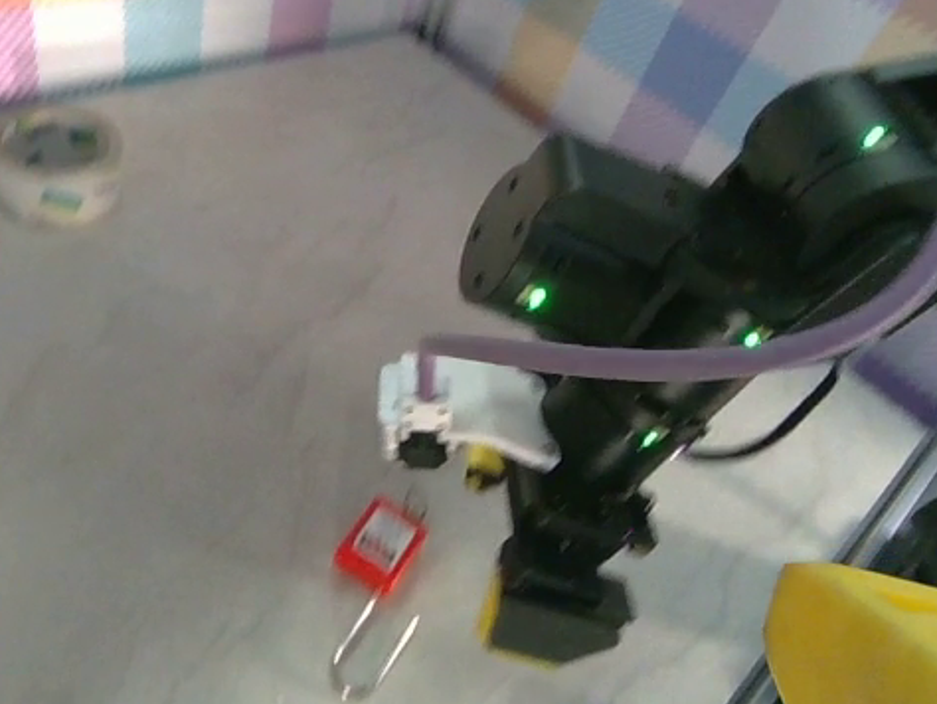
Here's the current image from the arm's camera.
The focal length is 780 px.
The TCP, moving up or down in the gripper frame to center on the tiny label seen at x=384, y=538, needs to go 24.9 cm down.
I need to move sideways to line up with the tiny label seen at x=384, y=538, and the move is 0.8 cm right.
